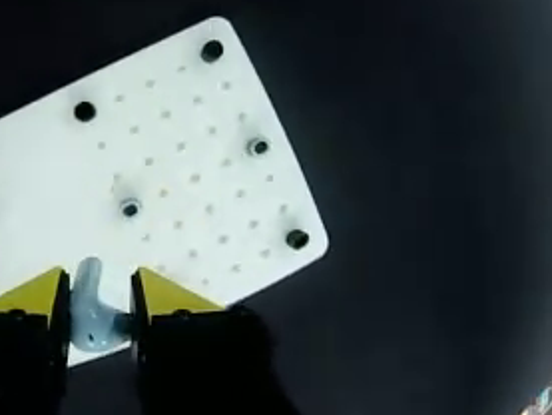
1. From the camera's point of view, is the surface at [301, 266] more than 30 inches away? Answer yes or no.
no
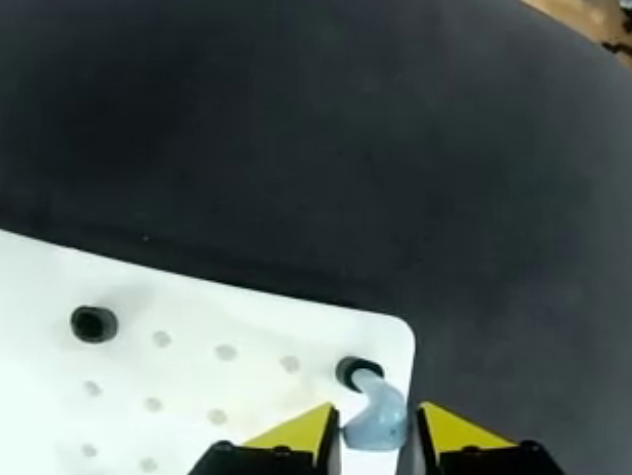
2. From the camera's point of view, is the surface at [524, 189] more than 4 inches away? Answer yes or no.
yes
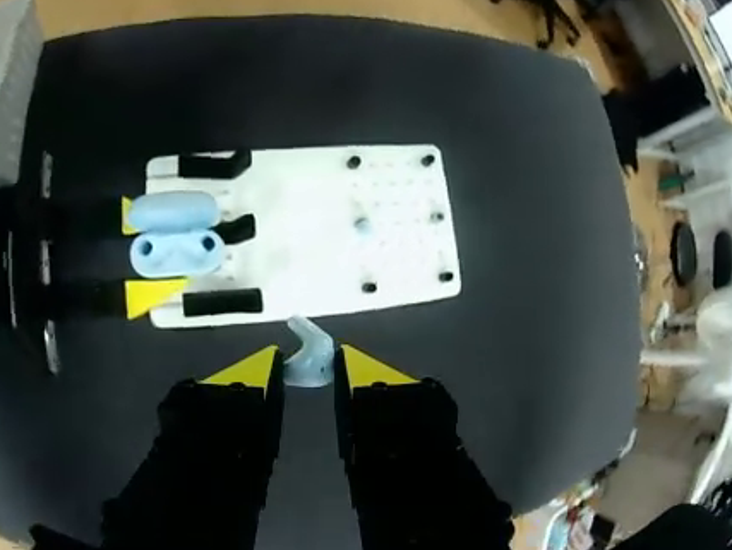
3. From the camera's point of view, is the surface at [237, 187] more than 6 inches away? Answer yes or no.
yes
